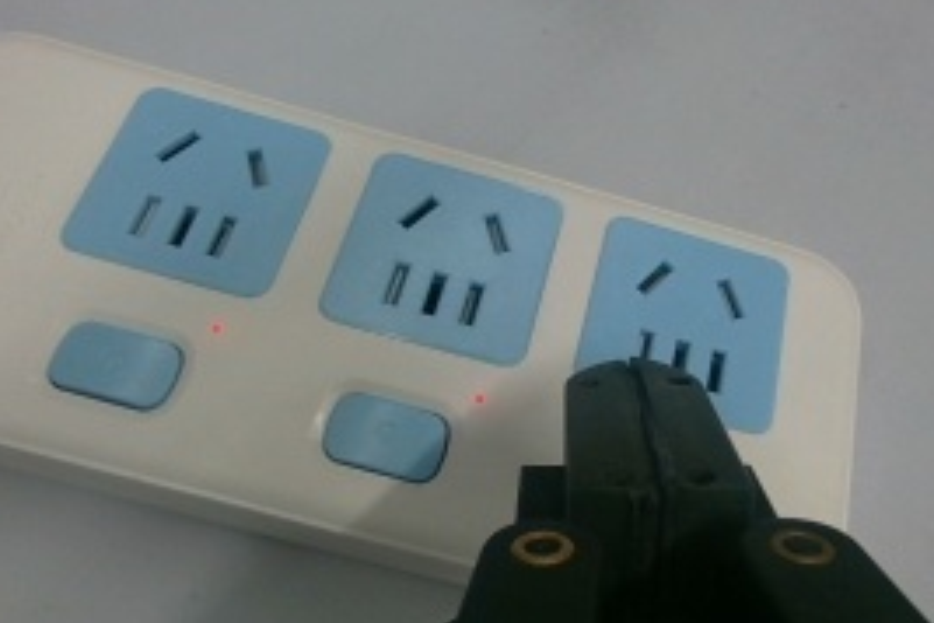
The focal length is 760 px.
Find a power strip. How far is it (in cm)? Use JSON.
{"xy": [194, 295], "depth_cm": 11.9}
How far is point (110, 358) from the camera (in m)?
0.114
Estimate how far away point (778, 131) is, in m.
0.188
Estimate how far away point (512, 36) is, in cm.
18.7
